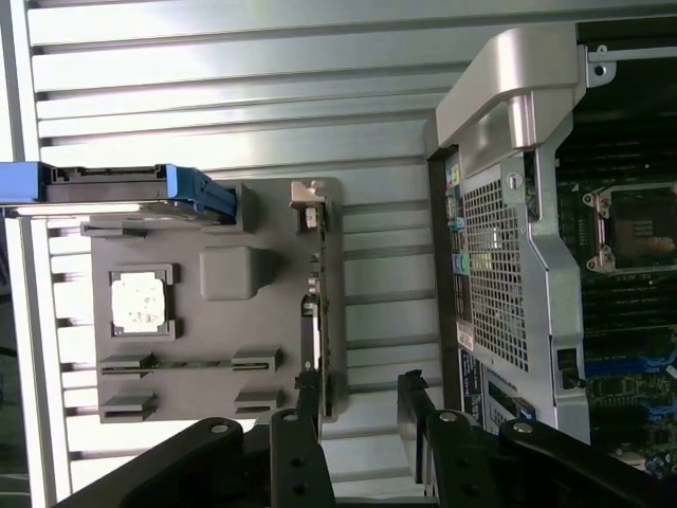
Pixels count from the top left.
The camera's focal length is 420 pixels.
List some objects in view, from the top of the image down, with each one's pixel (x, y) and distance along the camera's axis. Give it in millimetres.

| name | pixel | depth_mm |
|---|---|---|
| silver computer case | [507, 116] | 216 |
| green motherboard | [617, 182] | 350 |
| CPU processor | [141, 304] | 345 |

